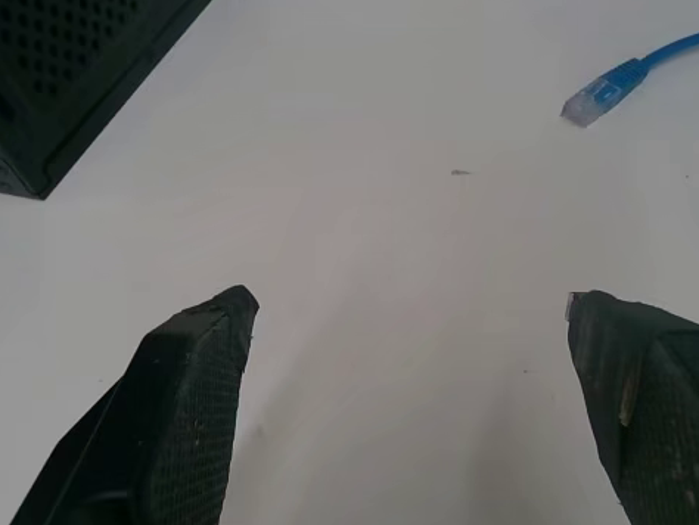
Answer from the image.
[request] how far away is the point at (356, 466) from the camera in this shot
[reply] 14.0 centimeters
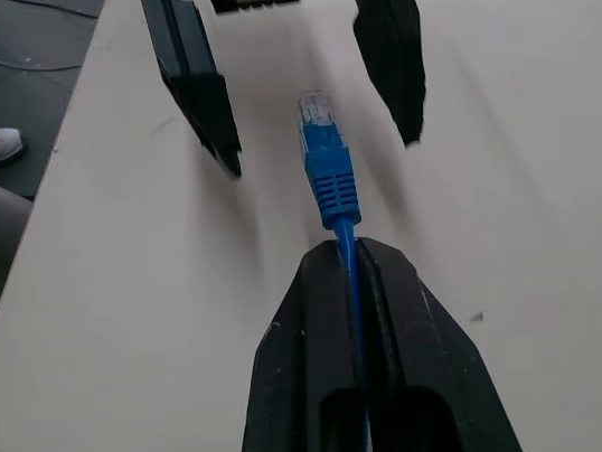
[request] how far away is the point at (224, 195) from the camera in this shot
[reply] 18.4 centimeters
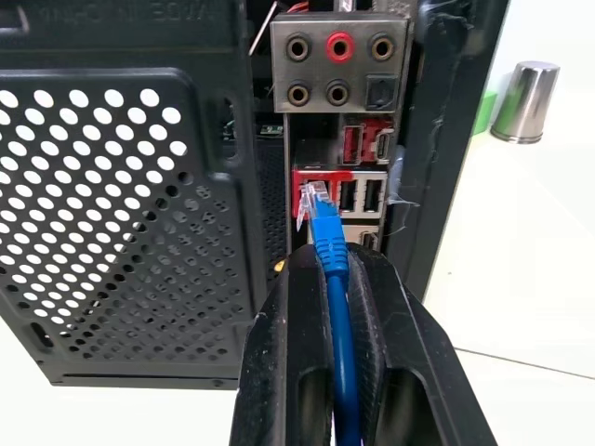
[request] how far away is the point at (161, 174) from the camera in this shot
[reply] 12.3 centimeters
